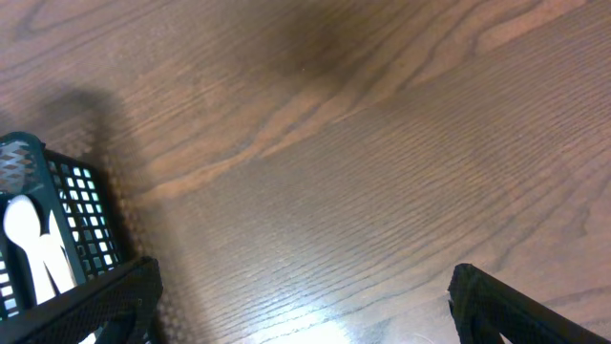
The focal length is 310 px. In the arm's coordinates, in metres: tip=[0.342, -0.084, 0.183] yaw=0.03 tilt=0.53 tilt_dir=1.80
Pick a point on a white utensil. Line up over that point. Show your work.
White utensil: pixel (22, 223)
Where the gripper would land: (329, 227)
Error right in the image ≈ -0.302 m
Error up in the image ≈ 0.002 m
Image right, in the arm's axes = (cos(yaw), sin(yaw)) = (cos(0.03), sin(0.03)) = (1.000, 0.030)
Image up, in the arm's axes = (-sin(yaw), cos(yaw)) = (-0.030, 1.000)
Move = error right * image right + error up * image up = -0.302 * (1.000, 0.030) + 0.002 * (-0.030, 1.000) = (-0.302, -0.007) m
Goal = tip + move = (0.342, -0.084) + (-0.302, -0.007) = (0.040, -0.091) m
Length of the move = sqrt((-0.302)^2 + (-0.007)^2) = 0.302 m
Lined up before the move (within 0.02 m)? 0.302 >= 0.02, so no
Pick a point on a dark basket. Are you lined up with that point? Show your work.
Dark basket: pixel (43, 175)
Where the gripper would land: (329, 227)
Error right in the image ≈ -0.214 m
Error up in the image ≈ 0.043 m
Image right, in the arm's axes = (cos(yaw), sin(yaw)) = (cos(0.03), sin(0.03)) = (1.000, 0.030)
Image up, in the arm's axes = (-sin(yaw), cos(yaw)) = (-0.030, 1.000)
Move = error right * image right + error up * image up = -0.214 * (1.000, 0.030) + 0.043 * (-0.030, 1.000) = (-0.215, 0.037) m
Goal = tip + move = (0.342, -0.084) + (-0.215, 0.037) = (0.127, -0.047) m
Length of the move = sqrt((-0.215)^2 + 0.037^2) = 0.218 m
Lined up (within 0.02 m)? 0.218 >= 0.02, so no
